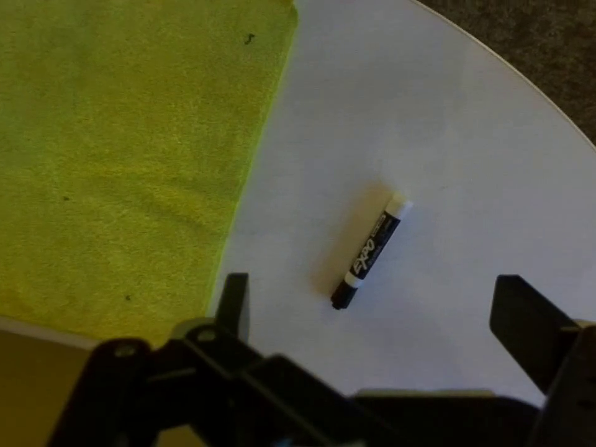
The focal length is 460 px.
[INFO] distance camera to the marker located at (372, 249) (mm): 419
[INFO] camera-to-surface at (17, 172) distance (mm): 412
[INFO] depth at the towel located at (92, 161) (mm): 408
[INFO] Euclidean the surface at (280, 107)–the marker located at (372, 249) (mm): 151
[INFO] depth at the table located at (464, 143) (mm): 392
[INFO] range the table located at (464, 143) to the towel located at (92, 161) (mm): 328
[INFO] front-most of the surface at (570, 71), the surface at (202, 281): surface at (202, 281)
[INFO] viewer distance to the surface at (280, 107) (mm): 388
